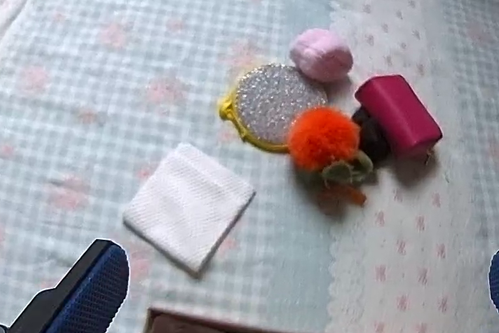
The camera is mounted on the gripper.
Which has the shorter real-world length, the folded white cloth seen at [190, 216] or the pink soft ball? the pink soft ball
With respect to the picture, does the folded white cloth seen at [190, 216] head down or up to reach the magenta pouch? up
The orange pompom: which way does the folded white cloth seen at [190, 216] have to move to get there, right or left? right
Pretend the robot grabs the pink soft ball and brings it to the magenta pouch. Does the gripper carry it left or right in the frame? right
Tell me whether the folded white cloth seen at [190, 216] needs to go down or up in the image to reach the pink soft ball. up
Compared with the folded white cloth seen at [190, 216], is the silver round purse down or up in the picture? up
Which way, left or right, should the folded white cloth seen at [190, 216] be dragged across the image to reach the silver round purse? right
